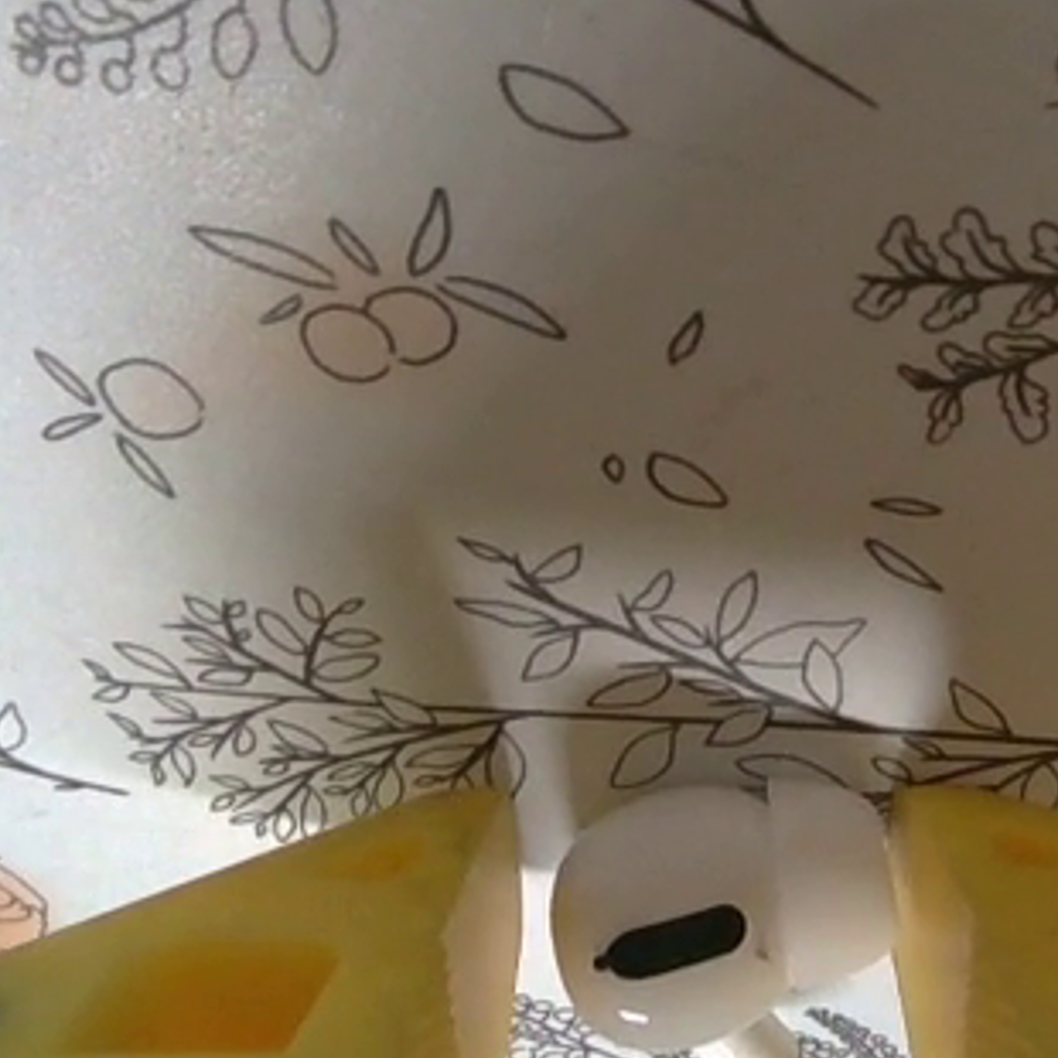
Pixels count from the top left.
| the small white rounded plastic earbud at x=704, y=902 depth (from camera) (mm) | 85 |
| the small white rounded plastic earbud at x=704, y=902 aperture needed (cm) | 2.1 |
